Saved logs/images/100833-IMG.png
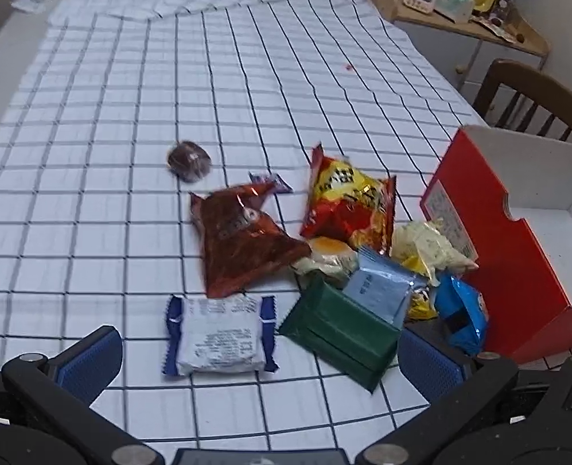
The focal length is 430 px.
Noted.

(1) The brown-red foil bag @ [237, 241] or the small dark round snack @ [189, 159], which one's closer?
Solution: brown-red foil bag
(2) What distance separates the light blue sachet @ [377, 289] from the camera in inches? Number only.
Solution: 12.8
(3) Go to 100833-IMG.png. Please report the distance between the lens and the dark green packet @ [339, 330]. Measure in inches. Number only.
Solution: 12.4
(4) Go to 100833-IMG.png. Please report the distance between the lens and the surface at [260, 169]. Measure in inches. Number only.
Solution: 17.7
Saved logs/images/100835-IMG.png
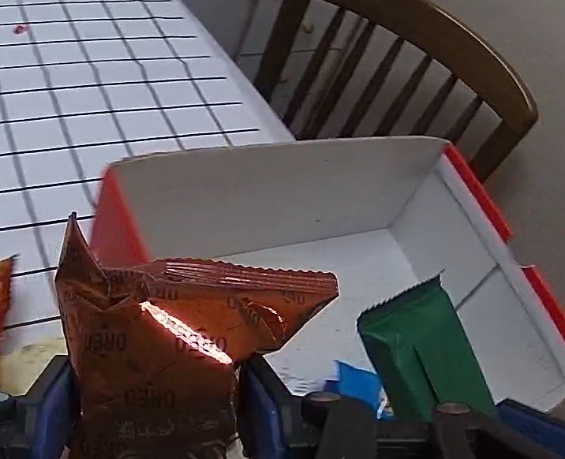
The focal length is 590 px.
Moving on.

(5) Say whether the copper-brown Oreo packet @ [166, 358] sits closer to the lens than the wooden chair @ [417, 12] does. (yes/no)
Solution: Yes
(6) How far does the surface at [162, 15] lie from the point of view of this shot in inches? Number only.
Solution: 25.0
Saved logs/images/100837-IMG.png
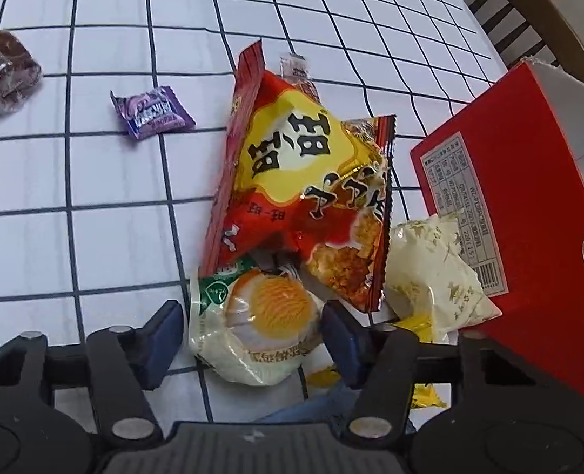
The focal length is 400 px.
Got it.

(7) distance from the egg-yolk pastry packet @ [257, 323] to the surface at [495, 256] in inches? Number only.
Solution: 6.0
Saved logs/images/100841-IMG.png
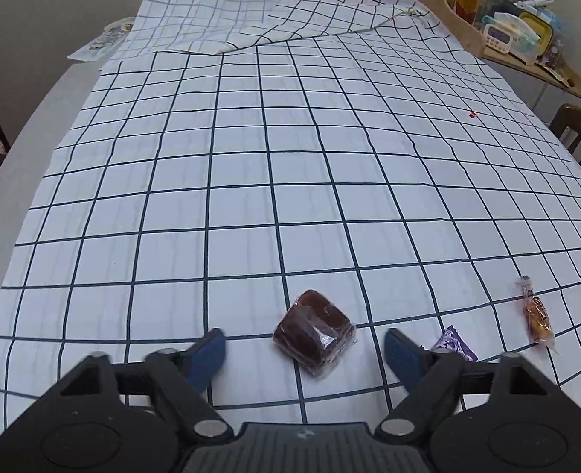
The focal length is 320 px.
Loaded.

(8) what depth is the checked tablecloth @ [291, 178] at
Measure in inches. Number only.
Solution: 9.7
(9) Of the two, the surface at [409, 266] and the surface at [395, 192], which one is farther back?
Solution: surface at [395, 192]
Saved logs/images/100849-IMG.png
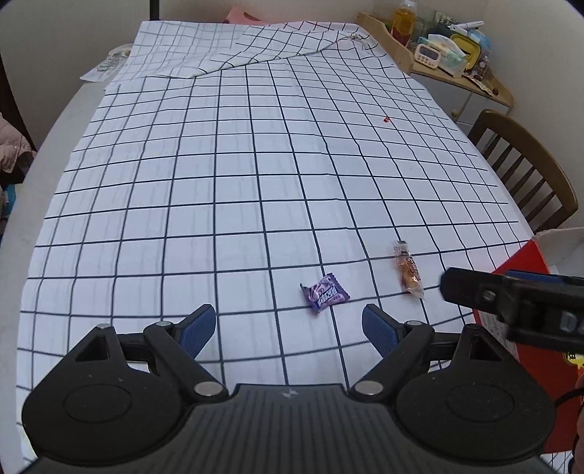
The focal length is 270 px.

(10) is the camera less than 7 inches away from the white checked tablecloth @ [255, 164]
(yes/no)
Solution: No
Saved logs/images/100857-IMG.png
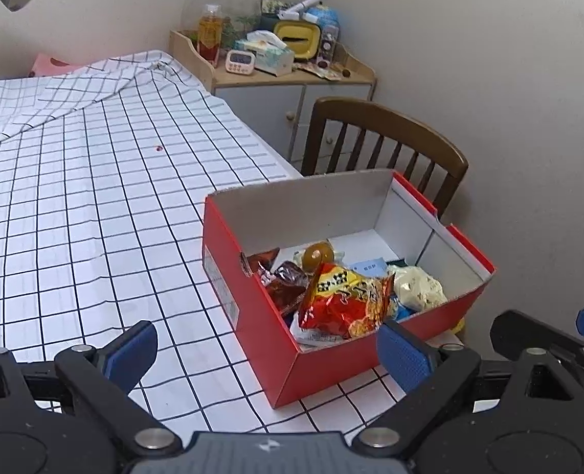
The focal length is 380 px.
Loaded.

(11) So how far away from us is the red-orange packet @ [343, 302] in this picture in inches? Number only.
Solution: 14.9
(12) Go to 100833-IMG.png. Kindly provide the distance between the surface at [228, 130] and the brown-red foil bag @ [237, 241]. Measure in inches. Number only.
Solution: 7.7
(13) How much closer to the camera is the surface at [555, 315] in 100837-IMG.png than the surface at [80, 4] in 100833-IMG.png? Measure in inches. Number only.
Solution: 18.7
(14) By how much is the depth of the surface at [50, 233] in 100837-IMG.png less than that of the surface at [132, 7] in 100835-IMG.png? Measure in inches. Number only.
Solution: 18.6
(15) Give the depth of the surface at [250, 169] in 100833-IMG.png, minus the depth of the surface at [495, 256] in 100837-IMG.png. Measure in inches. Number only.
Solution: 9.2
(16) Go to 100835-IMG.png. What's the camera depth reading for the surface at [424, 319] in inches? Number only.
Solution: 7.9
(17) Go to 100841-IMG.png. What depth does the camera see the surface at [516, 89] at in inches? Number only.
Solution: 23.8
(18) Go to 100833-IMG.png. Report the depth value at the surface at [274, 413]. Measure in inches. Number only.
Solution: 11.2
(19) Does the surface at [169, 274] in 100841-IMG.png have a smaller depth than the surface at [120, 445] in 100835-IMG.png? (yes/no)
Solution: No
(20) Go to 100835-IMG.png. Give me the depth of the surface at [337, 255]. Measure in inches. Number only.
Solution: 19.2
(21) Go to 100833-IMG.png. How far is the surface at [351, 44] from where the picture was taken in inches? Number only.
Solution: 29.0
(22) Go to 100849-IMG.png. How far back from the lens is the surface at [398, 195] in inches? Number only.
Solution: 12.5
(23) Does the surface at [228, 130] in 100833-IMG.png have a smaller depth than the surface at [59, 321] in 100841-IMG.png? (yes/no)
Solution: No
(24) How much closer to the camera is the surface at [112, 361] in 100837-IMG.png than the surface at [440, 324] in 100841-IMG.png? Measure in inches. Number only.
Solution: 4.0
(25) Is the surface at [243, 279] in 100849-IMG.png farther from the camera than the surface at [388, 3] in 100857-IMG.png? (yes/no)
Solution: No
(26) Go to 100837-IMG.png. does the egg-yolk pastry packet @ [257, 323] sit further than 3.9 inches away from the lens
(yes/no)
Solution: Yes
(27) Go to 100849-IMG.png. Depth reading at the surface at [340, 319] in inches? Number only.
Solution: 8.9
